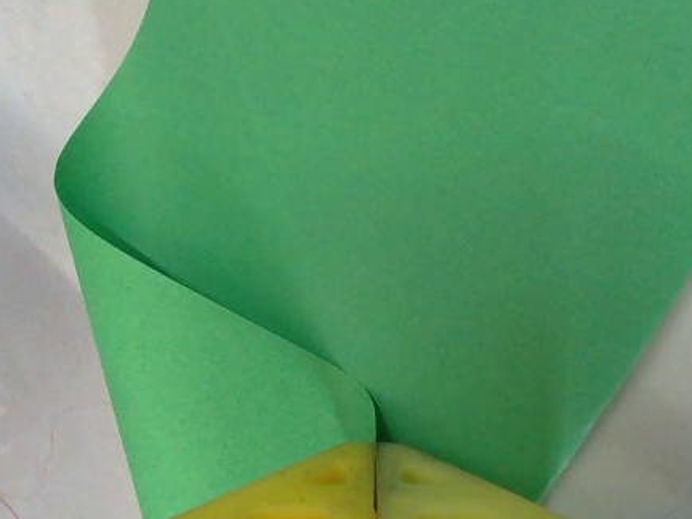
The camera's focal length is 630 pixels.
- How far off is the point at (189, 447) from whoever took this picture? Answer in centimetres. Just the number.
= 11.3
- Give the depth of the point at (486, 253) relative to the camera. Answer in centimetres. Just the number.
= 8.3
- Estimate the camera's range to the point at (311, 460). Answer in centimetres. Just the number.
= 8.4
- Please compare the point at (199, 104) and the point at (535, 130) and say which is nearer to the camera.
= point at (535, 130)
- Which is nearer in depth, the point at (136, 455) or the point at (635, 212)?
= point at (635, 212)
